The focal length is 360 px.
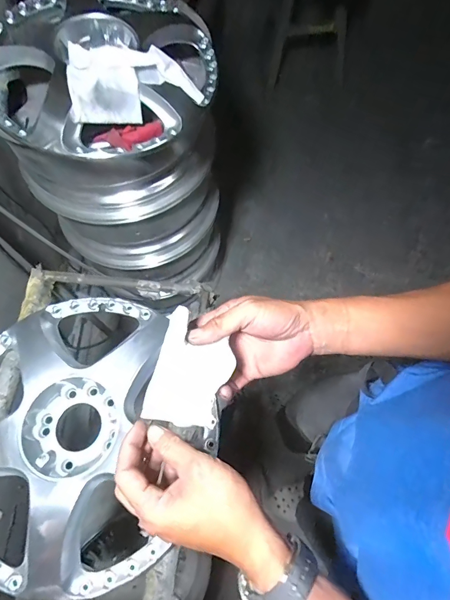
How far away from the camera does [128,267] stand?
103.7cm

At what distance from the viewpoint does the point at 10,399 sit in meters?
0.587

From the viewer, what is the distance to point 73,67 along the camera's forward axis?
0.568 meters

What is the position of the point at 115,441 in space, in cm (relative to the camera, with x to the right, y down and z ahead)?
(-15.8, 20.4, 52.4)

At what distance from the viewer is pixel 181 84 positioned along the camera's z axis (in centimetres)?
61.0

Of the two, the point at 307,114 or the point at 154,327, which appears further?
the point at 307,114

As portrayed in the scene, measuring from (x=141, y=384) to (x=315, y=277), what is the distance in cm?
98.7

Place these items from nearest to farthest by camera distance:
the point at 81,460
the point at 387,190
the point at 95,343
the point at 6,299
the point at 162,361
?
the point at 162,361
the point at 81,460
the point at 6,299
the point at 95,343
the point at 387,190

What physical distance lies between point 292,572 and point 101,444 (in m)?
0.360

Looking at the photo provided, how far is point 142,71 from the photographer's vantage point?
23.41 inches

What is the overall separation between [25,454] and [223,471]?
35.7 centimetres

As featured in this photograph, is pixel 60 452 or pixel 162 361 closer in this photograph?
pixel 162 361

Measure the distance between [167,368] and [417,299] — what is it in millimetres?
256

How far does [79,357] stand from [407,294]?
45.45 inches

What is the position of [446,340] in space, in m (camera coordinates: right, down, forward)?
(0.219, 0.041, 0.360)

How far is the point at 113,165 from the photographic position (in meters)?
0.723

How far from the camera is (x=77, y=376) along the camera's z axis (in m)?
0.546

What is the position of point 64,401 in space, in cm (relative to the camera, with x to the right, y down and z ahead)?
(-25.2, 15.9, 57.1)

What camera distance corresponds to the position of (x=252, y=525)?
0.281 meters

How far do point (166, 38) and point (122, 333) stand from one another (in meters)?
0.687

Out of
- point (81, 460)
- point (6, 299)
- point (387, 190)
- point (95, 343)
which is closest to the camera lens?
point (81, 460)

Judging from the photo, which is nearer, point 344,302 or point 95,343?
point 344,302

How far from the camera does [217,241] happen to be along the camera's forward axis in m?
1.209
